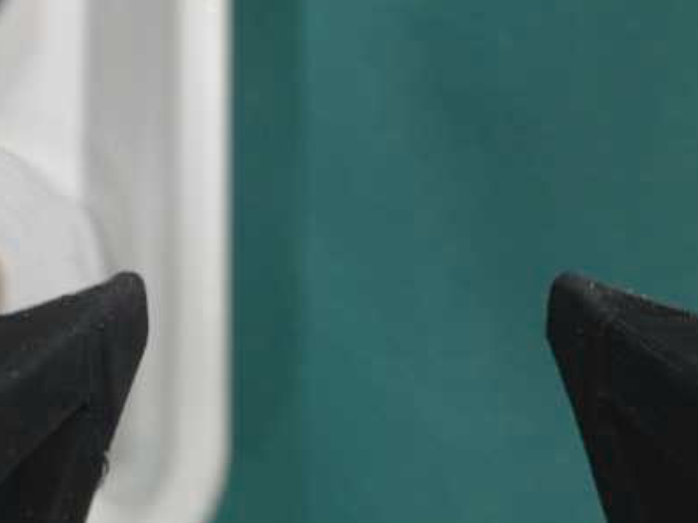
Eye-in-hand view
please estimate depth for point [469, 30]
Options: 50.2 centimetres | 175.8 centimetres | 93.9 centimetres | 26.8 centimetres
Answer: 26.8 centimetres
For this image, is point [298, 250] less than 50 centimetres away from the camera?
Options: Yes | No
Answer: Yes
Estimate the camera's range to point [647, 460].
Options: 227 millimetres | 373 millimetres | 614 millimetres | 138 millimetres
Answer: 138 millimetres
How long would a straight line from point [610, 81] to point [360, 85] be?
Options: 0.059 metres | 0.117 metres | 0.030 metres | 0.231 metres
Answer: 0.059 metres
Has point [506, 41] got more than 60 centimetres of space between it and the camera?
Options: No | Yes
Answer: No
